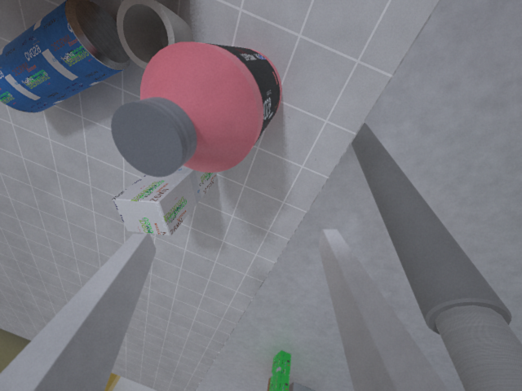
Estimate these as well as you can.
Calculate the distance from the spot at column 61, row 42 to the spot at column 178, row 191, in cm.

14 cm

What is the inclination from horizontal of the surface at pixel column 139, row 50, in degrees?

84°

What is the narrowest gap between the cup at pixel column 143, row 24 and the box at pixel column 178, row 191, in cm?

8 cm

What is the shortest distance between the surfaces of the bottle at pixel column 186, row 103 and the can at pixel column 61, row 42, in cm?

7 cm

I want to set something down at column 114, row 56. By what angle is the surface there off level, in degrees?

89°

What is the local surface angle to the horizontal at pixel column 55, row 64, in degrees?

20°

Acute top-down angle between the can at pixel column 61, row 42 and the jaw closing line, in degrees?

18°

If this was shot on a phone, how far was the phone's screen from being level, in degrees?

34°

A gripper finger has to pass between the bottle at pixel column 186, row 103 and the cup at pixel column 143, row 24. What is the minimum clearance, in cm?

2 cm

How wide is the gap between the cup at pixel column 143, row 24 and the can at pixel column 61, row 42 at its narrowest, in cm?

2 cm

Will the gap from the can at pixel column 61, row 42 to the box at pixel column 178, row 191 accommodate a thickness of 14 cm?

no

